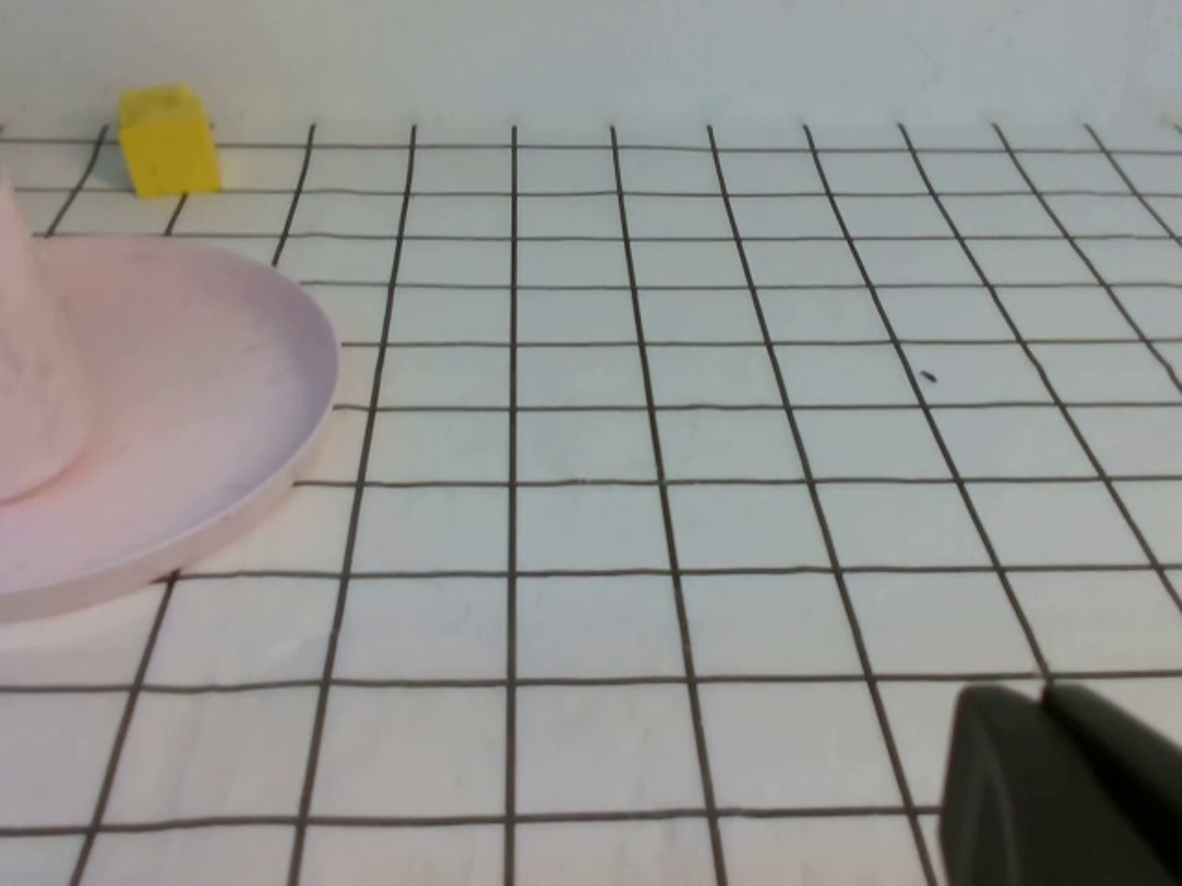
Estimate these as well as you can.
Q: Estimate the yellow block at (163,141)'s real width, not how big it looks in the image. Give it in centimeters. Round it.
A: 4 centimeters.
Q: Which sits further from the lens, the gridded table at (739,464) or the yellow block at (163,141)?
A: The yellow block.
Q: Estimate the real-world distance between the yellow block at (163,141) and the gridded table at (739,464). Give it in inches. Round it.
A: 12 inches.
